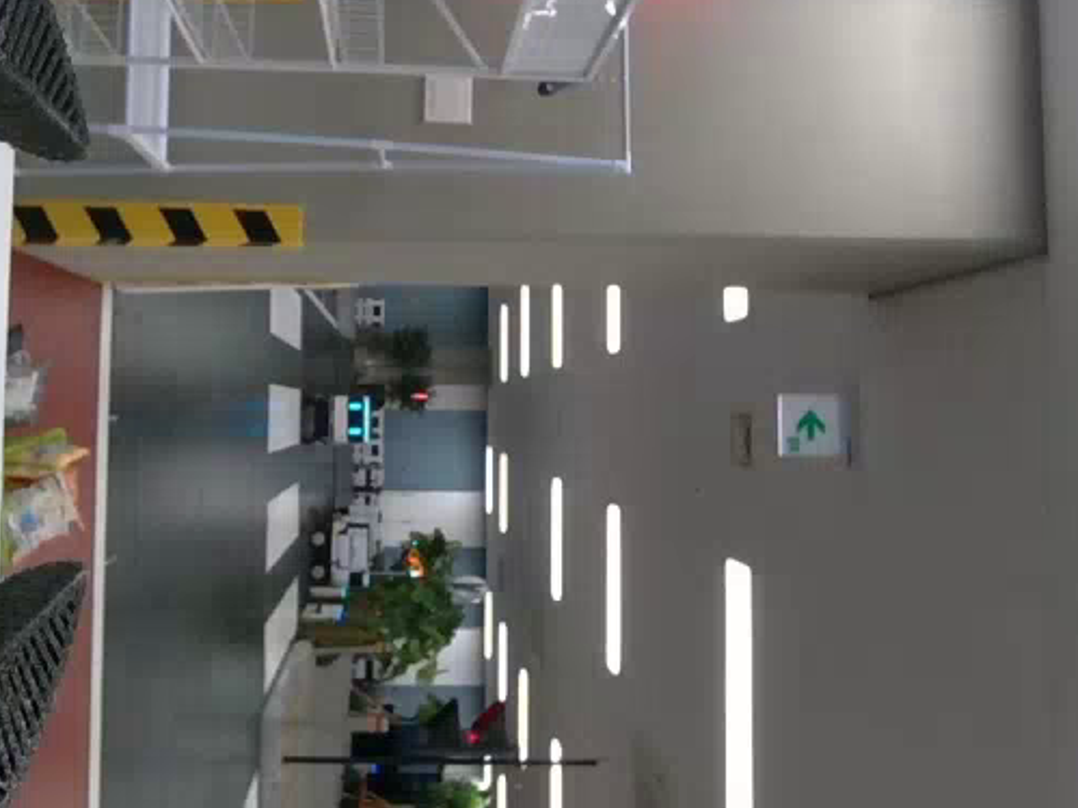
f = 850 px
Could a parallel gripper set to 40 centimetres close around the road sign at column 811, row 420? Yes
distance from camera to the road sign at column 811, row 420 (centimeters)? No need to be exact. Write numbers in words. Three hundred four centimetres
